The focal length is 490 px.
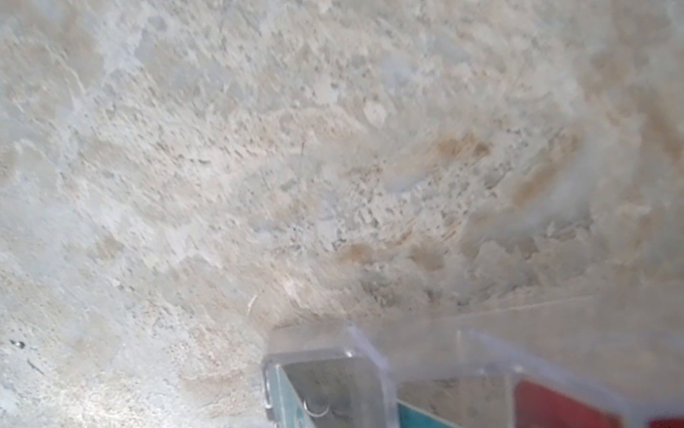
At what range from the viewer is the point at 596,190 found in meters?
0.121

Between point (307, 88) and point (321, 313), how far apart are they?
2.04 inches

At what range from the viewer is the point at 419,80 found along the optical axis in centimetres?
12.5

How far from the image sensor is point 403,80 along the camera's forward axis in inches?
4.94

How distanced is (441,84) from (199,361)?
8.9 centimetres

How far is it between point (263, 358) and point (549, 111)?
0.090 m

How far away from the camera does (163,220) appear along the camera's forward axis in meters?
0.129

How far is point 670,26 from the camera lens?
0.122m

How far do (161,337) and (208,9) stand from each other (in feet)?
0.253

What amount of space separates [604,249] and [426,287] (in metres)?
0.043

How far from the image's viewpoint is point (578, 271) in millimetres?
120

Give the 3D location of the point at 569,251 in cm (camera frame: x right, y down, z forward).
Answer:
(5.5, 1.0, 12.1)

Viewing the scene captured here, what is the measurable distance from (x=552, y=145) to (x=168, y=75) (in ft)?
0.311

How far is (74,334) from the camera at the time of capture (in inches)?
5.09

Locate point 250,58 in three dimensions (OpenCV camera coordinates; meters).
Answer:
(-0.023, -0.033, 0.129)

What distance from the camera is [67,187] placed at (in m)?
0.131

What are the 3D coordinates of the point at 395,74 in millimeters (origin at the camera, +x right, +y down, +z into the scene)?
(12, -29, 126)

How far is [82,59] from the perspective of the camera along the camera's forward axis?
0.432 feet
